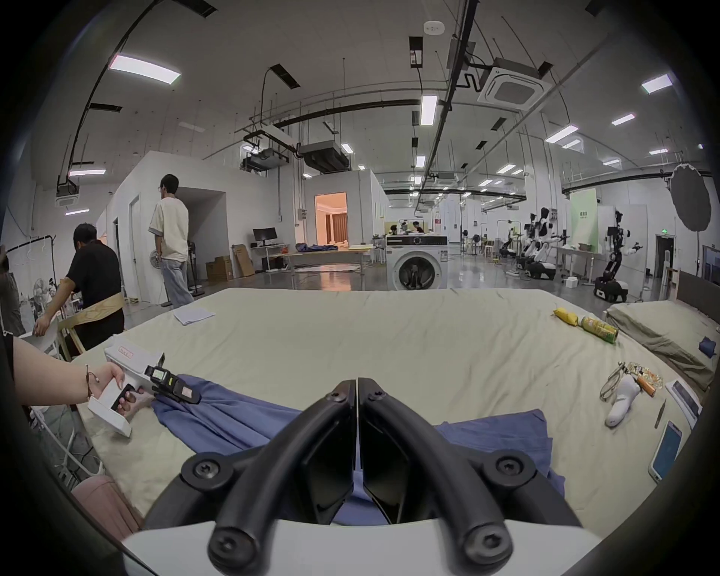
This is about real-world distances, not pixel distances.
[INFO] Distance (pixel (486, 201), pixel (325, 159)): 6.18 m.
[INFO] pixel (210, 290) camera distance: 3.85 m.
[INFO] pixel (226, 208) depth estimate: 4.60 m.
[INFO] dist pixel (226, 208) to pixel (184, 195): 1.23 m.
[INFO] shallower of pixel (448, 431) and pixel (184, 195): Pixel (448, 431).
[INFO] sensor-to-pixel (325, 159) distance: 5.43 m.
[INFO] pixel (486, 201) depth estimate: 6.99 m.
